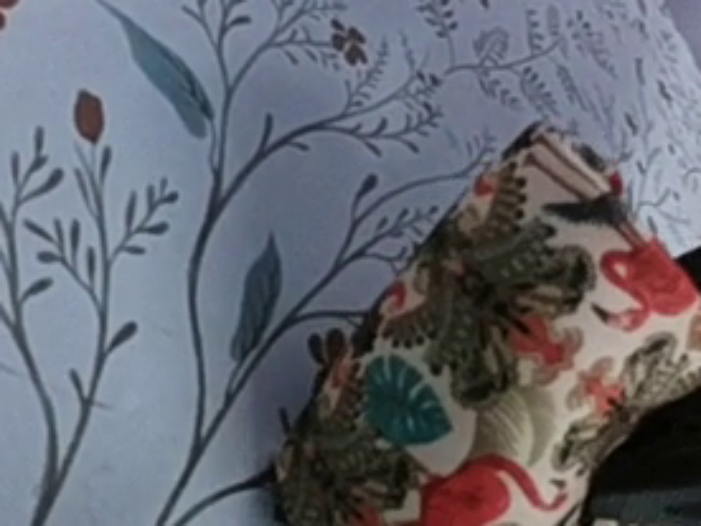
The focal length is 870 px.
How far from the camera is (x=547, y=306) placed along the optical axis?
115mm

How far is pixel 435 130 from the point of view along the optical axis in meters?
0.232

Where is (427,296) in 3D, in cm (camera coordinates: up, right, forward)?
(-0.5, 1.1, 12.5)

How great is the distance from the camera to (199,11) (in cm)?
17.2

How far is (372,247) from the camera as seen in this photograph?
7.53 inches

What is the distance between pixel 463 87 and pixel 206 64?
10.8 cm

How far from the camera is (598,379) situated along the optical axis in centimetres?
11.9

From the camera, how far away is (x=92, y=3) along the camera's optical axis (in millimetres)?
149

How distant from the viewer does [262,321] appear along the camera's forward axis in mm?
157

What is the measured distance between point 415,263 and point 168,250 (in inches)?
1.71

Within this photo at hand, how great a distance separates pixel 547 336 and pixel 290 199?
7.4cm

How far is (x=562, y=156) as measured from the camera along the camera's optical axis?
0.119 meters

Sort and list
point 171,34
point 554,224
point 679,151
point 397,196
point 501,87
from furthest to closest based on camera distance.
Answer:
point 679,151 → point 501,87 → point 397,196 → point 171,34 → point 554,224

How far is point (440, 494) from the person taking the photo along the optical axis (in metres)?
0.122

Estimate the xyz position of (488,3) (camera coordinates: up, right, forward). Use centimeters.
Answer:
(9.3, 4.9, 29.8)

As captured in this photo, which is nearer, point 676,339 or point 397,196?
point 676,339

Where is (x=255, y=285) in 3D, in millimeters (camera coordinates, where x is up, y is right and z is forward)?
(-4, -17, 158)

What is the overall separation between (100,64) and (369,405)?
0.247ft

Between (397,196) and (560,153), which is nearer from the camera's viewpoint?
(560,153)

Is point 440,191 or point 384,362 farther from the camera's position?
point 440,191

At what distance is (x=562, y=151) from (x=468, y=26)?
0.553 ft

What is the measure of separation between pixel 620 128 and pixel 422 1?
0.152 m

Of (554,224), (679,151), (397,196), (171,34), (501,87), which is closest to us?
(554,224)
